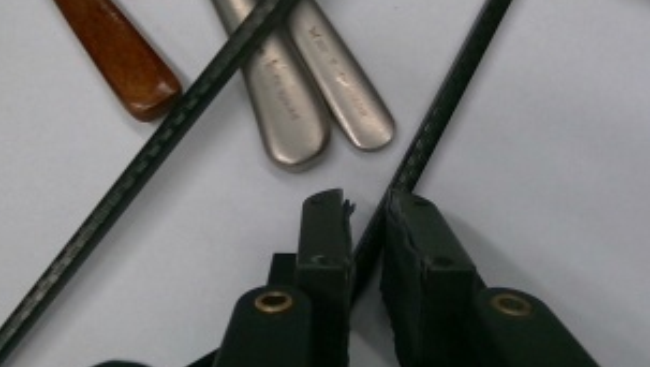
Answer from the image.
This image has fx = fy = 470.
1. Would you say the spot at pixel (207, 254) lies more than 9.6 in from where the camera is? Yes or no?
No.
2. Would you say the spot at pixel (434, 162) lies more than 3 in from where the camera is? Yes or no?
Yes.
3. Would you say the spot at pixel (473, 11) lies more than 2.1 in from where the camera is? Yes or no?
Yes.
